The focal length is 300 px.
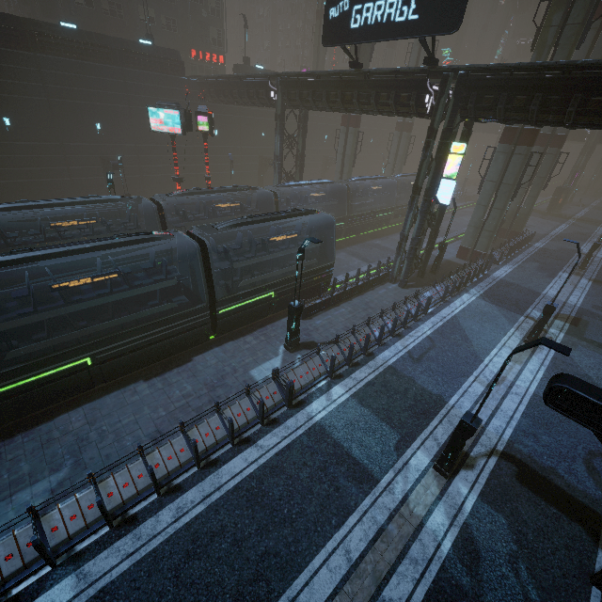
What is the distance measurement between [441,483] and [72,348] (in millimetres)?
12802

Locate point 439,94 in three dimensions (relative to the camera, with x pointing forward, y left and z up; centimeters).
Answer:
(1580, -728, 1084)

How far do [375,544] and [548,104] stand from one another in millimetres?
17552

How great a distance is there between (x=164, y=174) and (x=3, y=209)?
21.5 metres

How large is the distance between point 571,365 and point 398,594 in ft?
47.0

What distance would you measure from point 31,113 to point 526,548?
38422 mm

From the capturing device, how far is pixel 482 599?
720 centimetres

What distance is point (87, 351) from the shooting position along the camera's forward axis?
10.5m

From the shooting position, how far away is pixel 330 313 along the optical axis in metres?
17.3

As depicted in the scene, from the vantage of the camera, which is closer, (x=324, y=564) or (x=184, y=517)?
(x=324, y=564)

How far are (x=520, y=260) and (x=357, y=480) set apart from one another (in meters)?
27.8

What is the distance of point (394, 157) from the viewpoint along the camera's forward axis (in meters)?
39.2

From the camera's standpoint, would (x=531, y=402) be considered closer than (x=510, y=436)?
No

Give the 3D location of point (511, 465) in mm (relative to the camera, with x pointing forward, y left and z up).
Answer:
(10234, -7148, -5581)

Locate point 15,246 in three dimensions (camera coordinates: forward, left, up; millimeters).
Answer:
(14383, 13641, 2584)

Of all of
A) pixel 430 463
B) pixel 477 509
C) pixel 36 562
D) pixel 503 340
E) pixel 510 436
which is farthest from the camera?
pixel 503 340

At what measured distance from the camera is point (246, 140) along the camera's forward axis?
3712cm

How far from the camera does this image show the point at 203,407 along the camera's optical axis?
11156mm

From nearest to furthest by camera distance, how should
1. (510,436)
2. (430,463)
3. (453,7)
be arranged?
(430,463) < (510,436) < (453,7)

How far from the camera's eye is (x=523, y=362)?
590 inches

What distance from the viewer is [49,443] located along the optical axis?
953 cm

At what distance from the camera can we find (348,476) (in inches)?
372

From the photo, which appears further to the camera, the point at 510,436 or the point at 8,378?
the point at 510,436
